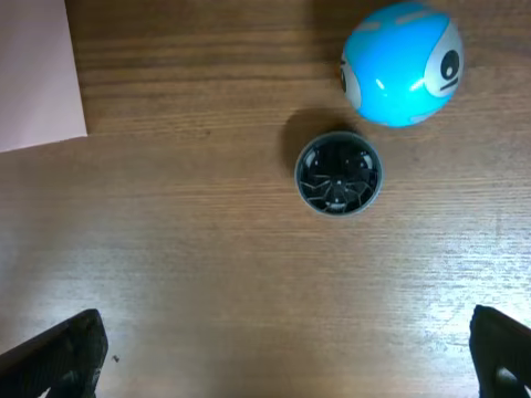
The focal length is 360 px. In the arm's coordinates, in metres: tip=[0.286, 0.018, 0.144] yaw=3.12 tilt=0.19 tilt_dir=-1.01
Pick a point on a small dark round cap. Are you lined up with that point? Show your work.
Small dark round cap: at (339, 175)
Where the gripper would land: (301, 197)
Offset right in the image ~ 0.022 m
Offset up in the image ~ 0.015 m
Image right, in the arm's axes = (cos(yaw), sin(yaw)) = (cos(3.12), sin(3.12)) = (-1.000, 0.022)
Image up, in the arm's axes = (-sin(yaw), cos(yaw)) = (-0.022, -1.000)
Move = offset right * image right + offset up * image up = 0.022 * (-1.000, 0.022) + 0.015 * (-0.022, -1.000) = (-0.022, -0.015) m
Target = tip + move = (0.286, 0.018) + (-0.022, -0.015) = (0.264, 0.003) m
Length of the move = sqrt((-0.022)**2 + (-0.015)**2) = 0.027 m
Lined up (within 0.02 m)? 0.027 >= 0.02, so no
